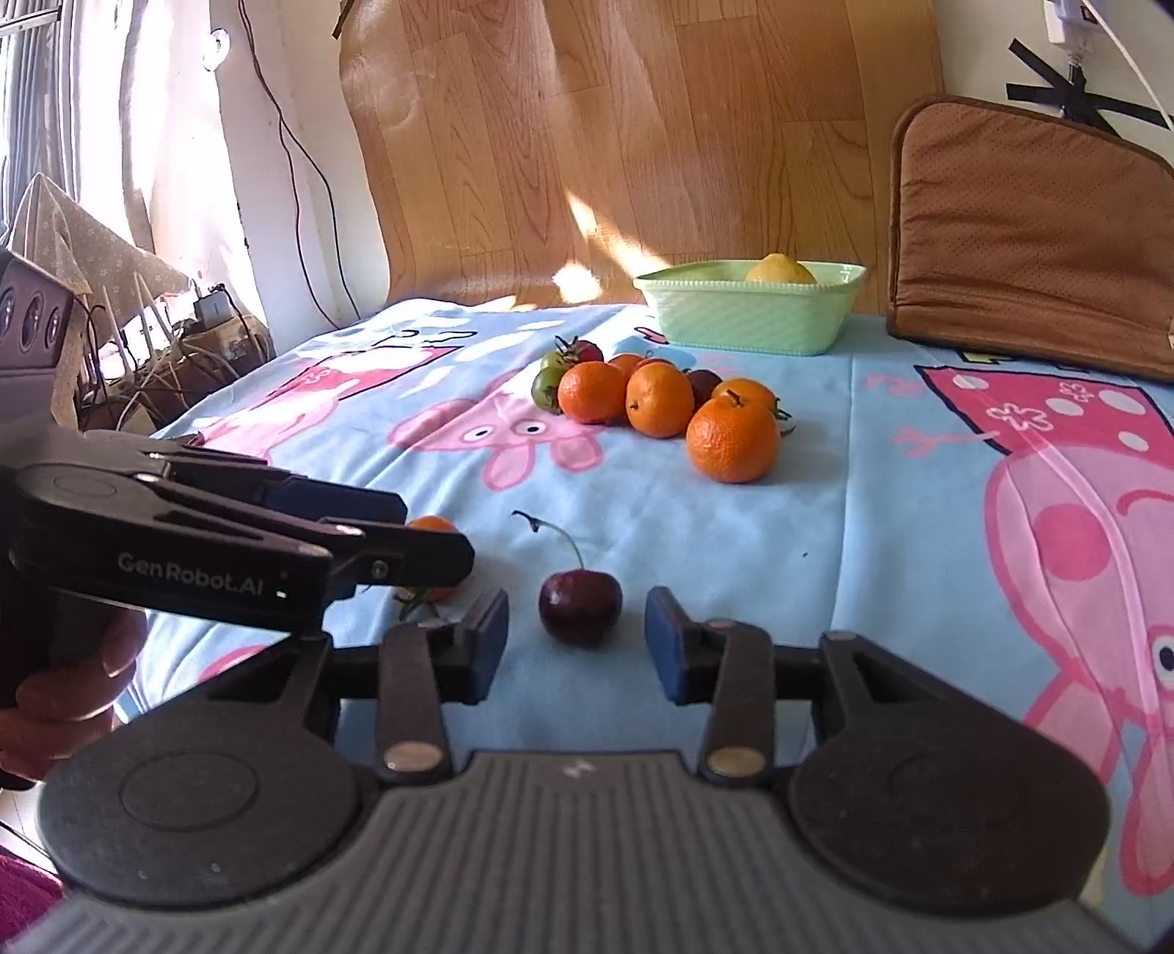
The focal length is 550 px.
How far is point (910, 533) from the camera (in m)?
0.177
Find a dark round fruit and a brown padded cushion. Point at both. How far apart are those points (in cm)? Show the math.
Dark round fruit: pixel (580, 604), depth ≈ 15.5 cm
Brown padded cushion: pixel (996, 273), depth ≈ 39.0 cm
Gap in the image plane ≈ 47.3 cm
Depth gap = 39.0 - 15.5 = 23.5 cm
Straight-line distance = √(gap in the image plane² + depth gap²) = √(47.3² + 23.5²) = 52.8 cm
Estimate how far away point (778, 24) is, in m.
0.362
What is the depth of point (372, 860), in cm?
4.0
